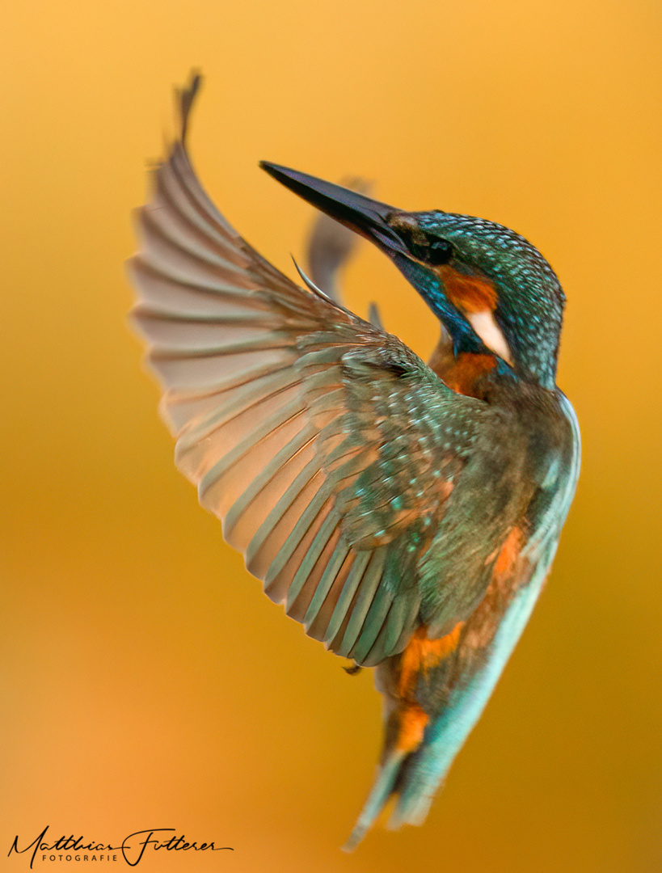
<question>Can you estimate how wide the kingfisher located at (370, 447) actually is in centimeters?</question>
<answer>Roughly 7.6cm</answer>
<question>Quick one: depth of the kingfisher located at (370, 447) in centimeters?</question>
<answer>Roughly 22.3cm</answer>
